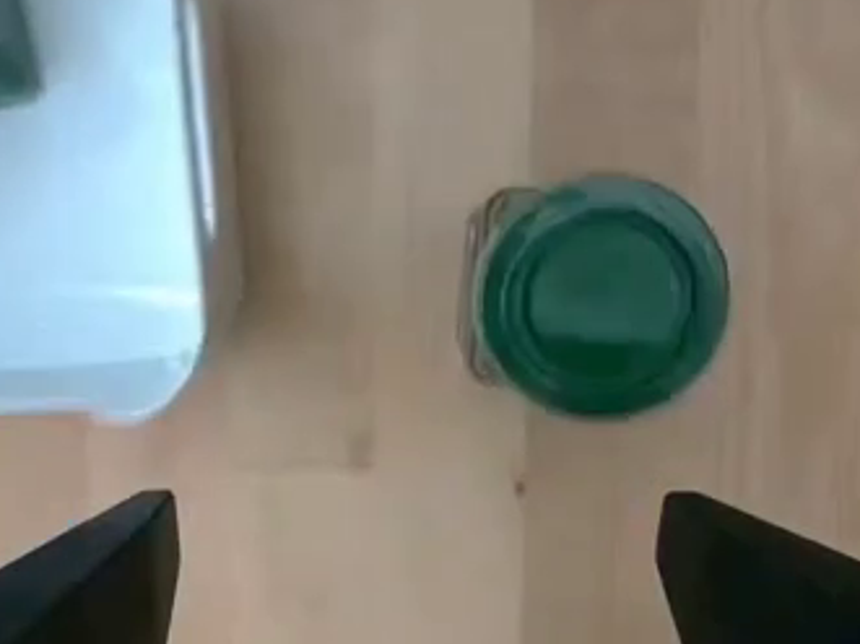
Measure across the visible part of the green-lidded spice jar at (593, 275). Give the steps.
Physical size ≈ 4.3 cm
Edges: (593, 175), (593, 416)
Apparent size = 416 − 175 = 241 px
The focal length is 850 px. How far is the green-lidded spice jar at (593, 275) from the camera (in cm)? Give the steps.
Distance = focal length × physical size ÷ apparent size = 850 × 4.3 ÷ 241 = 15.2 cm
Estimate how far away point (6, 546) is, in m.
0.283
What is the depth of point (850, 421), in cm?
25.2
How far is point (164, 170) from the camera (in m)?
0.259
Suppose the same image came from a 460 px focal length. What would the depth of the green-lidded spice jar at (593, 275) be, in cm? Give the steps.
Distance = focal length × physical size ÷ apparent size = 460 × 4.3 ÷ 241 = 8.2 cm
